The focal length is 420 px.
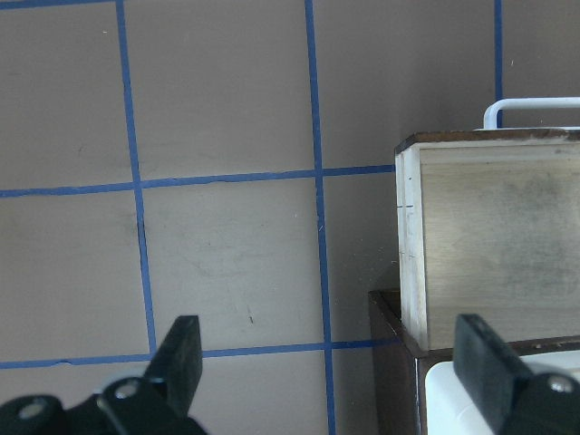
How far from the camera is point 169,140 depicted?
55.3 cm

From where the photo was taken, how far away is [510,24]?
544 mm

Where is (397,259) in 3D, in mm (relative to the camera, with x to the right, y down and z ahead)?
(135, 58, 571)

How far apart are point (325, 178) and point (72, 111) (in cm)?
34.1

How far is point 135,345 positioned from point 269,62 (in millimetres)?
419

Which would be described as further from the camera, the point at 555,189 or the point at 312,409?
the point at 312,409

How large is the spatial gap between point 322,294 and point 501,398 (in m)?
0.470

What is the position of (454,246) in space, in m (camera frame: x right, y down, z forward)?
(0.166, 0.031, 0.447)

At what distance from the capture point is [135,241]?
0.565m

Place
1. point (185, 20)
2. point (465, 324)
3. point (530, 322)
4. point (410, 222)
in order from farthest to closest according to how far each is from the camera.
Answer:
1. point (185, 20)
2. point (530, 322)
3. point (410, 222)
4. point (465, 324)

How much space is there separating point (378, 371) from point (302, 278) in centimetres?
15.3

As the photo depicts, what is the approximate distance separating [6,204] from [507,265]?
620 mm

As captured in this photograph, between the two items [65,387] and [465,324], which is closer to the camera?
[465,324]

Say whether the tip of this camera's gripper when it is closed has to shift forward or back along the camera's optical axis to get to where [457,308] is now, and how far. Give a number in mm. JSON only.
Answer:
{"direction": "forward", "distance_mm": 287}

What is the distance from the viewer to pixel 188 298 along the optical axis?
1.882ft

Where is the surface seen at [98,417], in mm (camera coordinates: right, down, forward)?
(-43, 43, 91)

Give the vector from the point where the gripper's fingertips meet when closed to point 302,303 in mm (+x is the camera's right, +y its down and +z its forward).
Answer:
(-5, 79, 416)

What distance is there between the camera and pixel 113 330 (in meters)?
0.577

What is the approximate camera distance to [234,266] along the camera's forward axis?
570 mm

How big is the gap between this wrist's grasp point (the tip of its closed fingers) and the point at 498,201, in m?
0.357

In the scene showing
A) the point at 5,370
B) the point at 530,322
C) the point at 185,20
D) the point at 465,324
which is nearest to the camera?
the point at 465,324

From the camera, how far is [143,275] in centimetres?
57.0

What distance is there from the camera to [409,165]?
40.9 cm

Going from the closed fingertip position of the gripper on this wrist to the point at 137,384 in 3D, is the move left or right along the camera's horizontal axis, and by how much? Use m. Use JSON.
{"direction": "left", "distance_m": 0.050}

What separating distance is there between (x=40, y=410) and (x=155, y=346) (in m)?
0.526

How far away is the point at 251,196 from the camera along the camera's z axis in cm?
56.1
